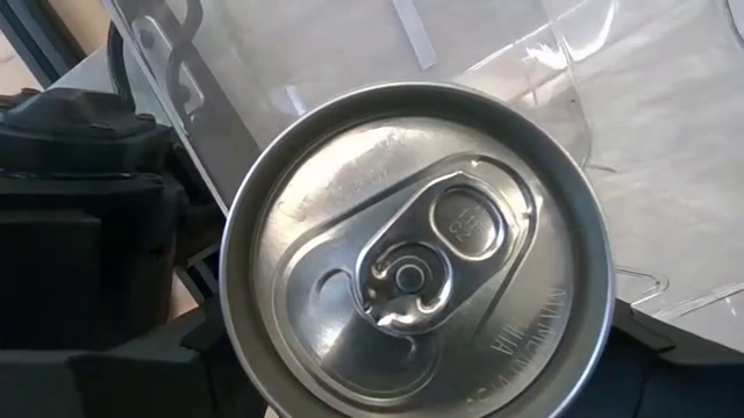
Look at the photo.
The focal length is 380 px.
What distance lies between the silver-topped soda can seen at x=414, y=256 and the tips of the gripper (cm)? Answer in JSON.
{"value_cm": 4.1}
